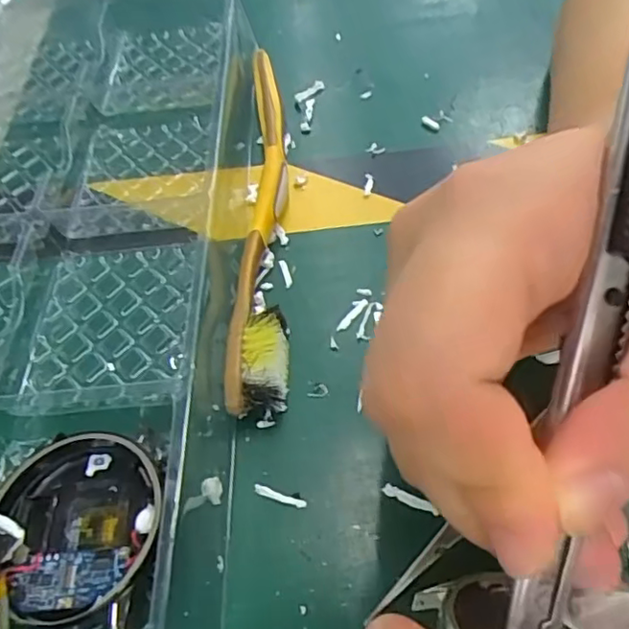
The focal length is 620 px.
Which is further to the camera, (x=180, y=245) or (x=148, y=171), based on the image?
(x=148, y=171)

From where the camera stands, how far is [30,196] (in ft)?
0.763

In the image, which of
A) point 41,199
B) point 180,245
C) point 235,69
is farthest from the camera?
point 235,69

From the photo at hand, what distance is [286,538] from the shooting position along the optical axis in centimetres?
15.5

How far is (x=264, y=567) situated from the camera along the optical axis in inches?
5.95

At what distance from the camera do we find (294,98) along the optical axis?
0.870ft

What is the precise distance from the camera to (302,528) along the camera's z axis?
0.512ft

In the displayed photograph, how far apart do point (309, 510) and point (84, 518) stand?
56 millimetres

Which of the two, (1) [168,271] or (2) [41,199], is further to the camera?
(2) [41,199]

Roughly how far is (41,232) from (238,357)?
0.097 m

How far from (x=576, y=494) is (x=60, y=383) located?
0.144 metres

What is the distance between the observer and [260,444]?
17.1cm

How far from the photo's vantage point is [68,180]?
238 millimetres

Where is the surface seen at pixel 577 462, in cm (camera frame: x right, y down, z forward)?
(4.3, 2.4, 10.1)

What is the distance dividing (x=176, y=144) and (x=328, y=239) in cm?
7.6

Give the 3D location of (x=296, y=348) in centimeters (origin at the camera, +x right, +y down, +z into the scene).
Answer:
(-0.5, 1.0, 18.9)

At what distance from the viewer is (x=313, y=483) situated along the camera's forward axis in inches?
6.41

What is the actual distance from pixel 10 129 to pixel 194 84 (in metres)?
0.079

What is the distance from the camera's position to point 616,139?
4.37 inches

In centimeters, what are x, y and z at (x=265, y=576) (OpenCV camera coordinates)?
(-1.2, 6.3, 15.0)

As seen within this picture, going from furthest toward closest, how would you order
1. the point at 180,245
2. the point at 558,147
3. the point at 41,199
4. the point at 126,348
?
the point at 41,199 > the point at 180,245 > the point at 126,348 > the point at 558,147

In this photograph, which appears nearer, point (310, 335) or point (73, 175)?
point (310, 335)

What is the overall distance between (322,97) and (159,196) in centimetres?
8.8
